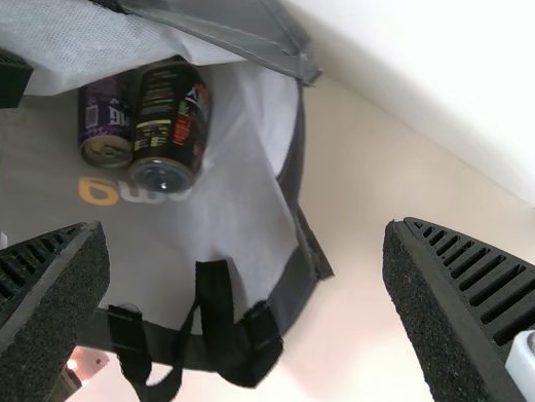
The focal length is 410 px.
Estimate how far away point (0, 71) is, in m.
0.176
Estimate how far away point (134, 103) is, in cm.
41.0
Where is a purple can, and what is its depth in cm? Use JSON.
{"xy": [108, 119], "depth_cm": 39.1}
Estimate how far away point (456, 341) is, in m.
0.071
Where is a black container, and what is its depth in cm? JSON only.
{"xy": [170, 119], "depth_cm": 38.4}
